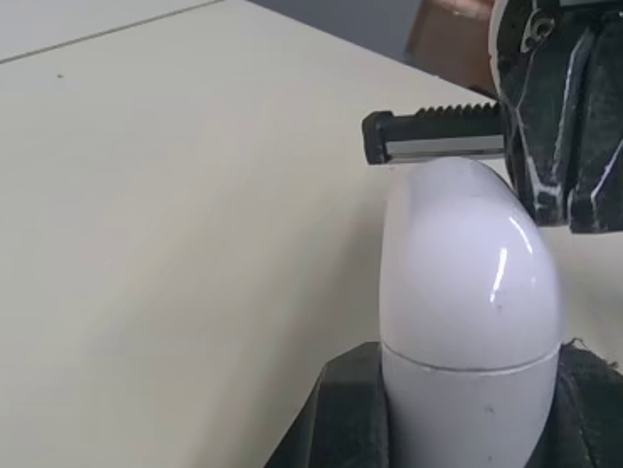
- the lid at (470, 258) est. width: 0.8 in
- the earbud case at (470, 408) distance from viewpoint: 2.7 in
